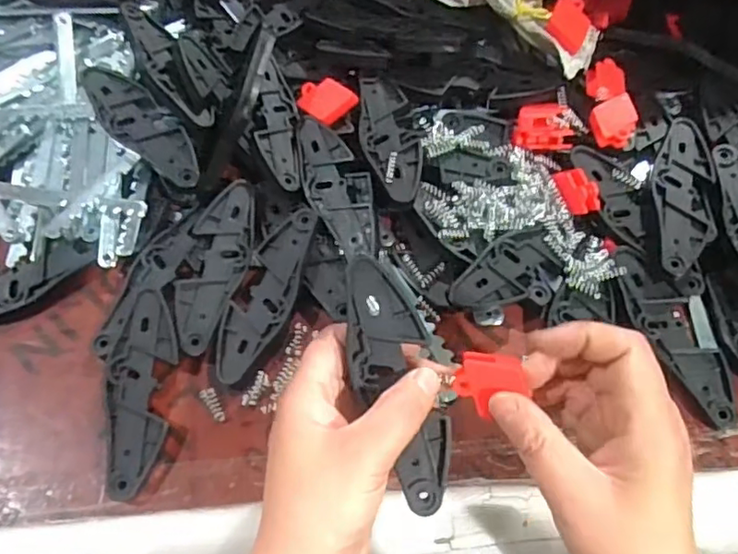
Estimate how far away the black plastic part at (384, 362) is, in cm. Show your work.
Edges: (369, 254), (425, 516)
Physical size ~ 13.1 cm
Size in the image = sqrt((425 - 369)**2 + (516 - 254)**2) = 268 px
Focal length ~ 600 px
Distance from the camera = focal length * physical size / size in the image = 600 * 13.1 / 268 = 29.3 cm
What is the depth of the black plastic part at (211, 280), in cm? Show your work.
Edges: (243, 180), (185, 352)
Physical size ~ 12.3 cm
Size in the image = sqrt((243 - 185)**2 + (352 - 180)**2) = 182 px
Distance from the camera = focal length * physical size / size in the image = 600 * 12.3 / 182 = 40.5 cm
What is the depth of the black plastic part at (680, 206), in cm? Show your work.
Edges: (676, 117), (695, 263)
Physical size ~ 10.1 cm
Size in the image = sqrt((695 - 676)**2 + (263 - 117)**2) = 147 px
Distance from the camera = focal length * physical size / size in the image = 600 * 10.1 / 147 = 41.2 cm
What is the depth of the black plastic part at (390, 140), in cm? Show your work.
Edges: (369, 77), (410, 203)
Physical size ~ 9.5 cm
Size in the image = sqrt((410 - 369)**2 + (203 - 77)**2) = 133 px
Distance from the camera = focal length * physical size / size in the image = 600 * 9.5 / 133 = 42.9 cm
